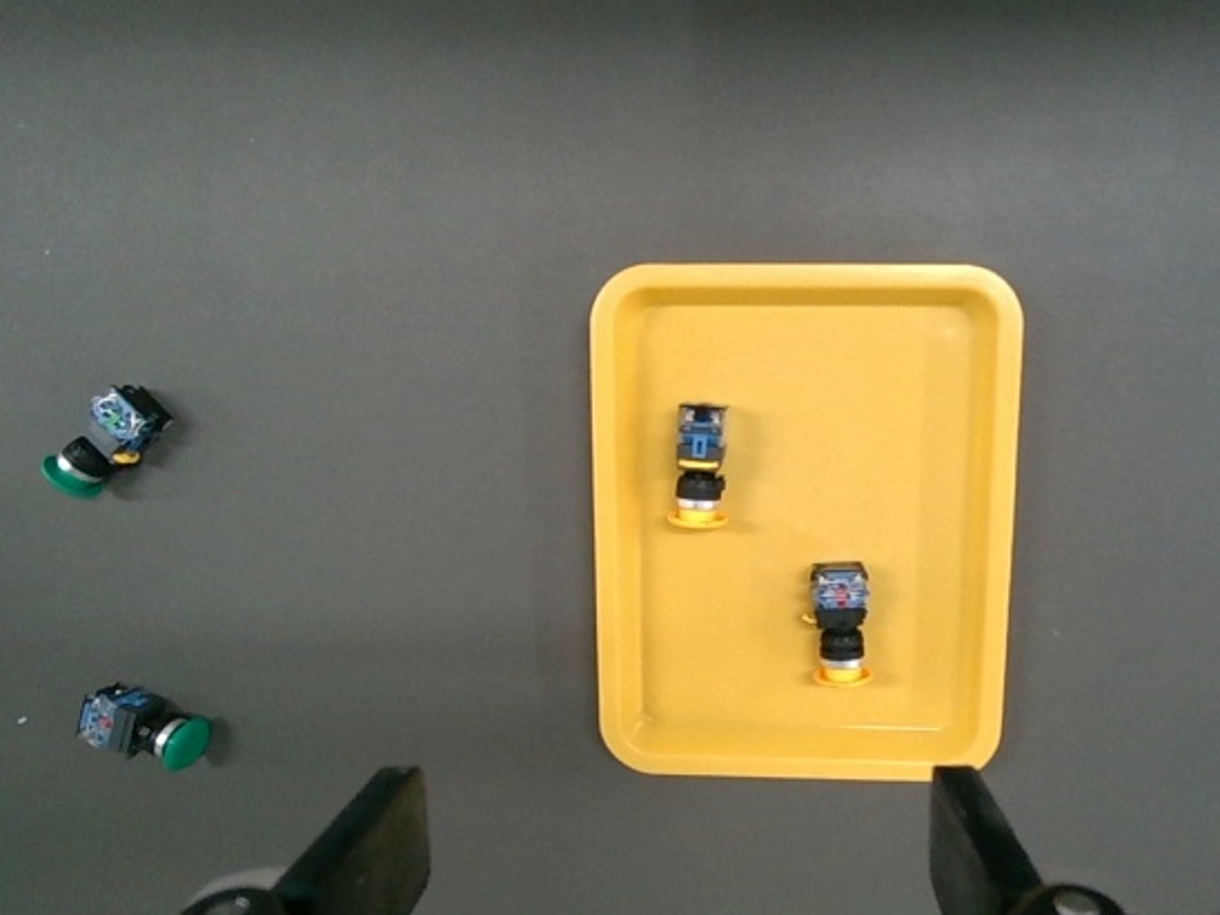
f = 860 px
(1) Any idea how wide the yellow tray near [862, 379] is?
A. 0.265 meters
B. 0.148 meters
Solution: A
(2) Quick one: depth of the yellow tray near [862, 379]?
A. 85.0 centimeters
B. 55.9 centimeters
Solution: B
